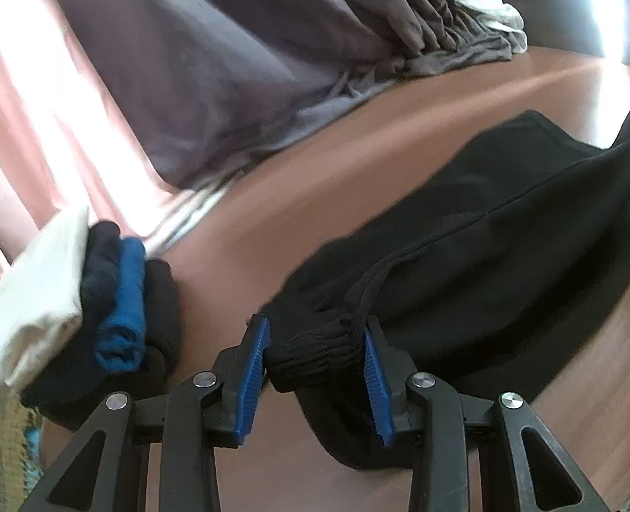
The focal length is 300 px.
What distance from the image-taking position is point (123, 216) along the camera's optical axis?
0.432 meters

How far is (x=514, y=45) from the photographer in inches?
15.26

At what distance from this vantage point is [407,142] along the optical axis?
1.116ft

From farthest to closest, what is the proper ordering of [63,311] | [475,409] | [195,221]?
[195,221] → [63,311] → [475,409]

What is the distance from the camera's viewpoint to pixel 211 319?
0.286 metres

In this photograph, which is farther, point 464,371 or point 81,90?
point 81,90

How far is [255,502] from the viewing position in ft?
0.457

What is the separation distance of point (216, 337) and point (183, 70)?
0.369 m

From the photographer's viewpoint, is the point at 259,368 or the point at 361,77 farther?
the point at 361,77

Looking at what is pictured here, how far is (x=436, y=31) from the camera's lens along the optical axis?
429 millimetres

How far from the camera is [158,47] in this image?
0.318 m

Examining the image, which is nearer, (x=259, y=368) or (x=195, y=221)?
(x=259, y=368)

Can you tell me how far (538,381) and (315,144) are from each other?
447mm

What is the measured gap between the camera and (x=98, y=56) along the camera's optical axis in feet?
1.048

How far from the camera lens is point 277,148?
0.509 m

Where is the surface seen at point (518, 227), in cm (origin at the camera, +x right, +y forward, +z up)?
(11.2, 14.0, 1.5)

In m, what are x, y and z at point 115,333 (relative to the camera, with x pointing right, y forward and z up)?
(-0.168, 0.210, -0.067)

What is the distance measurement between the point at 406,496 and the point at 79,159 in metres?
0.543

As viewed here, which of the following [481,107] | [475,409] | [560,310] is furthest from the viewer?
[481,107]

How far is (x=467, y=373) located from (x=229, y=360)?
0.363 ft

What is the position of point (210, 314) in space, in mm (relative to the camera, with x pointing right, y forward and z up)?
(-107, 293, -60)

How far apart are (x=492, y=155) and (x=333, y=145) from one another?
0.265 meters

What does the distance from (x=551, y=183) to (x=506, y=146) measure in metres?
0.088
